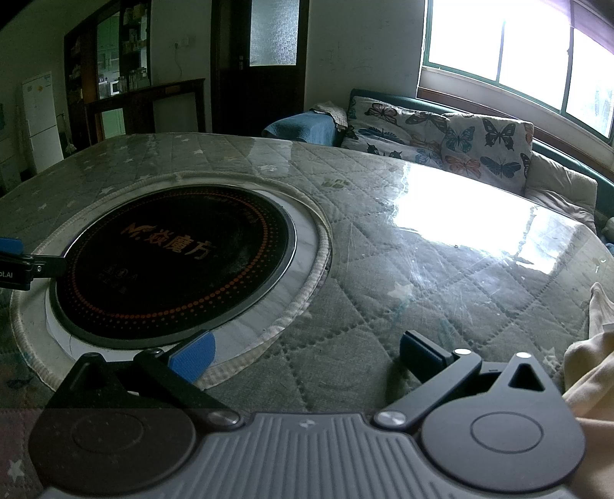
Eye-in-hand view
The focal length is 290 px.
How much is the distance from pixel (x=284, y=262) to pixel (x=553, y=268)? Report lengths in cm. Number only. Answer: 28.6
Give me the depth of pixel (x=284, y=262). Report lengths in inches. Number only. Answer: 8.5
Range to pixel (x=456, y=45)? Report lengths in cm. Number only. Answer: 164.6
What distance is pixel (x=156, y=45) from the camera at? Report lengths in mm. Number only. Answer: 1833
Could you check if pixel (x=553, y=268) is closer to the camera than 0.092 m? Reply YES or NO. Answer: NO
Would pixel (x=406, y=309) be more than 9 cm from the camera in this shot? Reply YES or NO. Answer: YES
